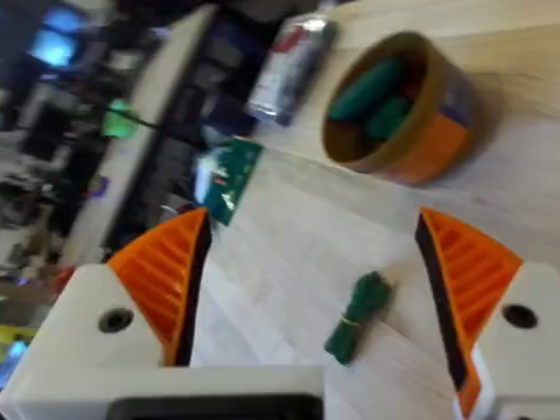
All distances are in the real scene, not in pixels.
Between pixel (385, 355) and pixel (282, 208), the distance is 33.4 cm.
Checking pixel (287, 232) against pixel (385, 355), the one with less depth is pixel (385, 355).
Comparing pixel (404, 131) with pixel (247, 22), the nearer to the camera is pixel (404, 131).
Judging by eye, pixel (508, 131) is 38.6 cm from the camera.
